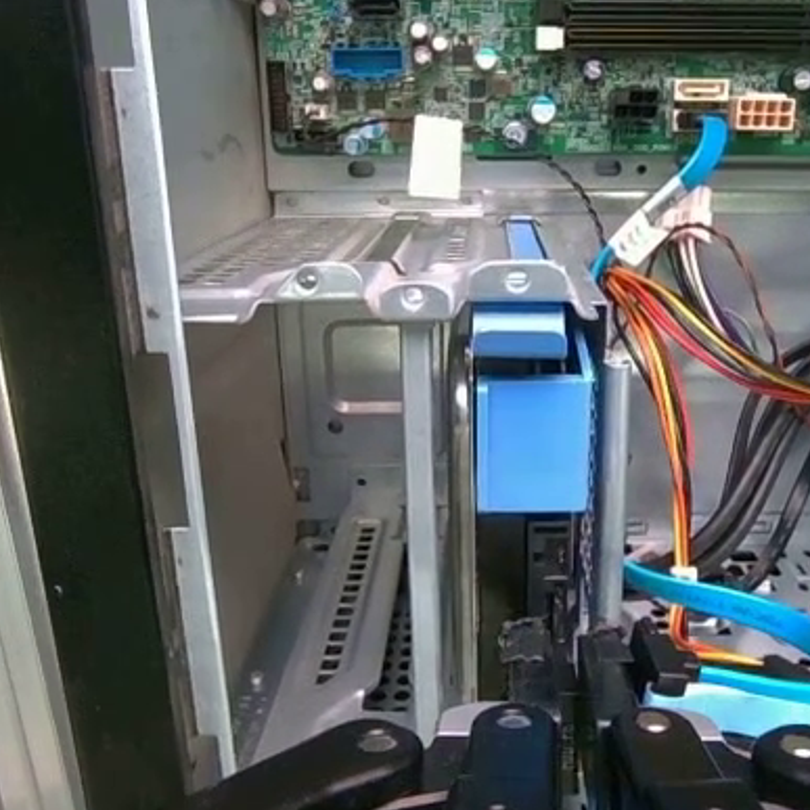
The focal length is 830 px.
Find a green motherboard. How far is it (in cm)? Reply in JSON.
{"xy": [570, 1], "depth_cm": 25.8}
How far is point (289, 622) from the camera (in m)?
0.254
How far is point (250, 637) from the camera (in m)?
0.238
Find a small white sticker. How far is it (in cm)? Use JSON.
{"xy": [436, 147], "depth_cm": 22.8}
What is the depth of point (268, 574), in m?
0.267
